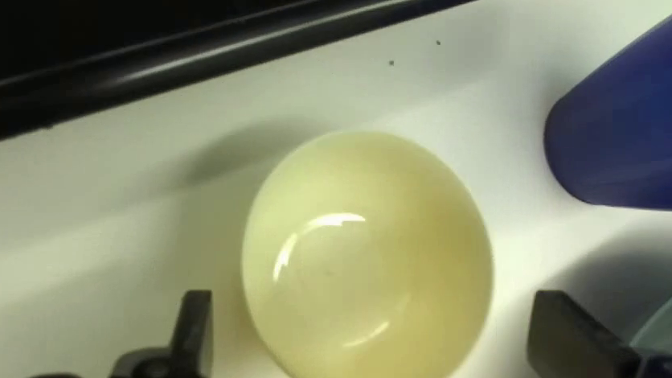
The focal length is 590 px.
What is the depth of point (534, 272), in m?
0.24
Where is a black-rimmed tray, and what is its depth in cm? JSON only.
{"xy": [219, 47], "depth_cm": 17.7}
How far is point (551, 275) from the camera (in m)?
0.24
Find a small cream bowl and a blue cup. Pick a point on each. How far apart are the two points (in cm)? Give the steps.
Small cream bowl: pixel (370, 264), depth ~ 20.8 cm
Blue cup: pixel (646, 119), depth ~ 19.2 cm
Gap in the image plane ~ 9.9 cm
Depth gap = 20.8 - 19.2 = 1.6 cm
Total distance = sqrt(gap in the image plane**2 + depth gap**2) = sqrt(9.9**2 + 1.6**2) = 10.0 cm
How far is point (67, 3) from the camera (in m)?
0.19
